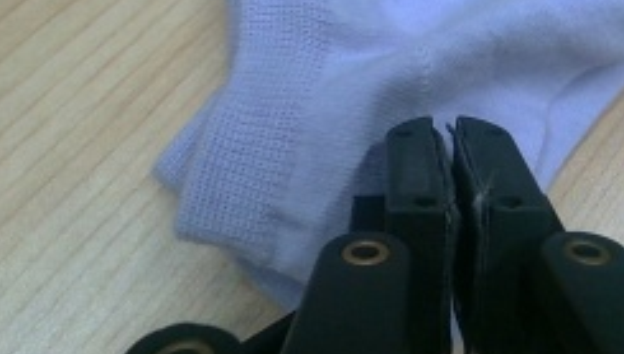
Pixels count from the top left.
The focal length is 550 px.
the spot at pixel (x=475, y=138) distance from lens:
3.5 in
Distance (the spot at pixel (x=238, y=187), the spot at pixel (x=365, y=299)):
1.5 in
depth gap the spot at pixel (x=80, y=36) vs the ribbed cuff located at (x=263, y=98):
1.6 in
measured depth of the spot at pixel (x=385, y=70):
3.9 in
the spot at pixel (x=365, y=299) depth:
2.5 in
d(the spot at pixel (x=385, y=70), the spot at pixel (x=457, y=31)):
0.6 in
depth at the spot at pixel (x=441, y=184):
3.2 in
3D dist the spot at pixel (x=441, y=184) to the ribbed cuff located at (x=263, y=98):
1.4 in
